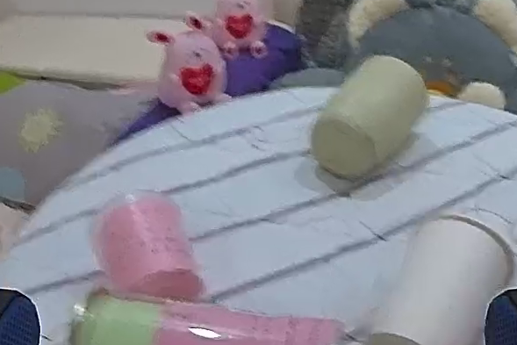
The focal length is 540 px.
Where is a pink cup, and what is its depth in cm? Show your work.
Pixel: (140, 240)
Edge pixels: (102, 266), (187, 239)
Span in the image = sqrt((187 - 102)**2 + (266 - 239)**2) = 89 px
Real span ~ 5.6 cm
Depth = focal length * real span / span in the image = 540 * 5.6 / 89 = 34.0 cm
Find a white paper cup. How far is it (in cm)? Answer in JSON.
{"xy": [428, 330], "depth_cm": 25.7}
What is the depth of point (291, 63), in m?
1.12
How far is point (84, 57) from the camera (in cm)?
138.8
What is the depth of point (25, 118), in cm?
117.3
